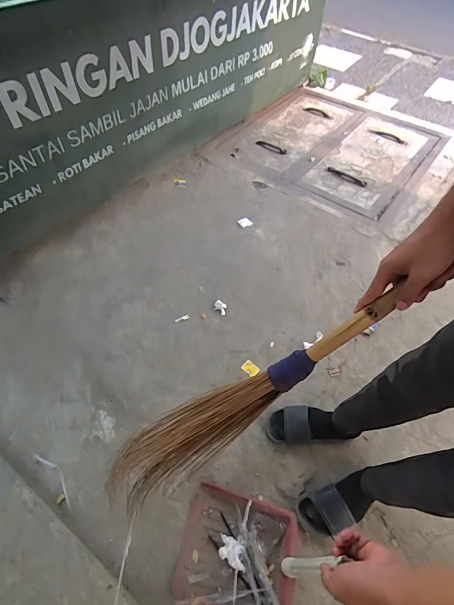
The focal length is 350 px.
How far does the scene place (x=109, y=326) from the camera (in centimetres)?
122.9

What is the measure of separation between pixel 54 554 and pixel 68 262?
957 millimetres

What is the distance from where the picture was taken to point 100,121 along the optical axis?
138.4cm

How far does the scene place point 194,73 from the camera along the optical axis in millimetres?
1642

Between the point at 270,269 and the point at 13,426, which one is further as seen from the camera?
the point at 270,269

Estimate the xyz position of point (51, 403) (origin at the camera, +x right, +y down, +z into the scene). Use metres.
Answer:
(-0.548, 0.315, 1.068)

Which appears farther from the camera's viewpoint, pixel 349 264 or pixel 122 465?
pixel 349 264

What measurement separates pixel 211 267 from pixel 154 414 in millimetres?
630

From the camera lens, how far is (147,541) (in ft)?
2.879

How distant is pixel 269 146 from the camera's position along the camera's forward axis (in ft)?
6.621

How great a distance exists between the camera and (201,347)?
1.203 meters

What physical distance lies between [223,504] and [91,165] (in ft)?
4.396

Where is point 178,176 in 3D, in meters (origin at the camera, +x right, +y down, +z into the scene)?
(-0.254, -0.661, 1.826)

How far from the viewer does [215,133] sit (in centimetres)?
198.3

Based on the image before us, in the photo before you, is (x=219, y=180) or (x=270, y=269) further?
(x=219, y=180)

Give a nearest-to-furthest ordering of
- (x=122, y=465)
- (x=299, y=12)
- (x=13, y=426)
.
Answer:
(x=122, y=465)
(x=13, y=426)
(x=299, y=12)

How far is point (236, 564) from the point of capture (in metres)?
0.836

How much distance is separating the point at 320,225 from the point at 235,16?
107.7 cm

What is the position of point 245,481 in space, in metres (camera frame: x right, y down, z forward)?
(0.052, 0.510, 0.980)

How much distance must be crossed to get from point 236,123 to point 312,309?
1.365 m

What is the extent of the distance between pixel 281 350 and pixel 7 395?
893 millimetres

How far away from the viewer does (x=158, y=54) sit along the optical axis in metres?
1.444

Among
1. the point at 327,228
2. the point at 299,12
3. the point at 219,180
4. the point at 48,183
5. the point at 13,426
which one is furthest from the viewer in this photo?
the point at 299,12
